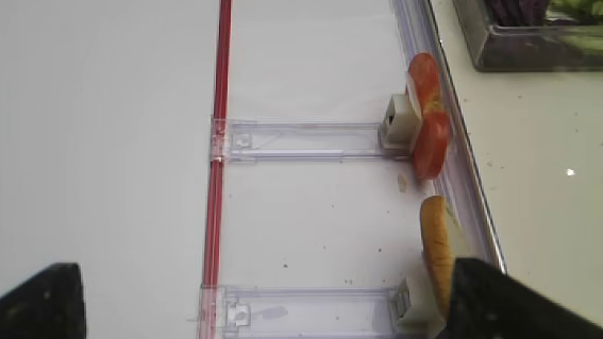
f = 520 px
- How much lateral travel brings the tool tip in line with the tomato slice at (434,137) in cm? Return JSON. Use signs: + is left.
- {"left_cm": -11.3}
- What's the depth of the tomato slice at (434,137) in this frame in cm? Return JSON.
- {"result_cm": 34.3}
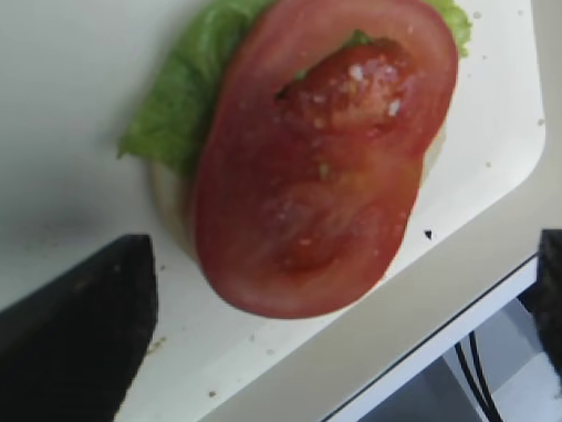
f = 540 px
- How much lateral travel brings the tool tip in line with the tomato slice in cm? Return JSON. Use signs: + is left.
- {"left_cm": 0.9}
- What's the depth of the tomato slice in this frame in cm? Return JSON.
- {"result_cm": 13.6}
